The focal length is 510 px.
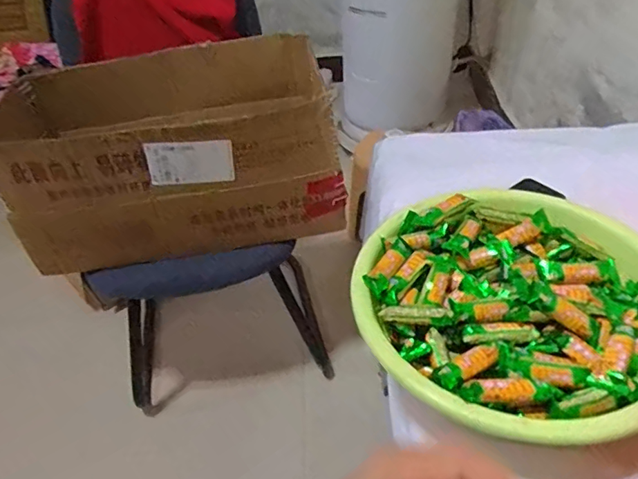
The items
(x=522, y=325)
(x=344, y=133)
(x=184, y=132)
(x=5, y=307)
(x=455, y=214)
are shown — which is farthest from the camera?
(x=344, y=133)

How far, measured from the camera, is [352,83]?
1.758 m

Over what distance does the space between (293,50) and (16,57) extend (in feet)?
4.859

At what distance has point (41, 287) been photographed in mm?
1317

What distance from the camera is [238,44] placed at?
936 mm

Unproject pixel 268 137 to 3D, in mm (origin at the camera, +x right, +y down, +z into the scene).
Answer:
(-77, -156, 782)

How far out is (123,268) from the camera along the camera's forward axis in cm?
90.8

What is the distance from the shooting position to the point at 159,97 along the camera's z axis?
3.151ft

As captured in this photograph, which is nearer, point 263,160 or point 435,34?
point 263,160

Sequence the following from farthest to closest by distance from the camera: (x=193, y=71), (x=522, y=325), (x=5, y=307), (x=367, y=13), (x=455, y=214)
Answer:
(x=367, y=13) > (x=5, y=307) > (x=193, y=71) > (x=455, y=214) > (x=522, y=325)

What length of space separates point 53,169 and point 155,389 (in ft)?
2.185

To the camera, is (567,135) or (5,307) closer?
(567,135)

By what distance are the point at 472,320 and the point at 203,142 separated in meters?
0.454

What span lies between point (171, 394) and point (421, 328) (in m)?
0.876

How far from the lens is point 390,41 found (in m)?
1.639

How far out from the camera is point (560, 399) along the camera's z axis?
0.472 metres

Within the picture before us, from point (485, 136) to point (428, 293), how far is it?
1.733 ft

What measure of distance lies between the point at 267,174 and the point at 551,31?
1239 millimetres

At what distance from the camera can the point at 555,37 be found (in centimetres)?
161.5

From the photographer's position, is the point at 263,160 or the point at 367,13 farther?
the point at 367,13

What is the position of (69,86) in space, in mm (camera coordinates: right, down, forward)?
(-431, -263, 873)

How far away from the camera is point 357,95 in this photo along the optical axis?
1.789 m

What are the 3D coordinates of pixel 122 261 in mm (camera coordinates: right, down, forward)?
(-349, 39, 900)
